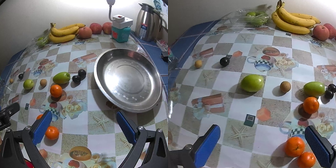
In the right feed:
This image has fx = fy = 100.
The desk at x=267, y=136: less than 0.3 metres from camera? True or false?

True

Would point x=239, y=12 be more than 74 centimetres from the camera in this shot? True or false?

False

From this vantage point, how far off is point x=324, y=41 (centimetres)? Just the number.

32.8

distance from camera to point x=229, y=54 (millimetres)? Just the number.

313

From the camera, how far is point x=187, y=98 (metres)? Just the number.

0.248

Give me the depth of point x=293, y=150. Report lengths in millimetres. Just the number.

135

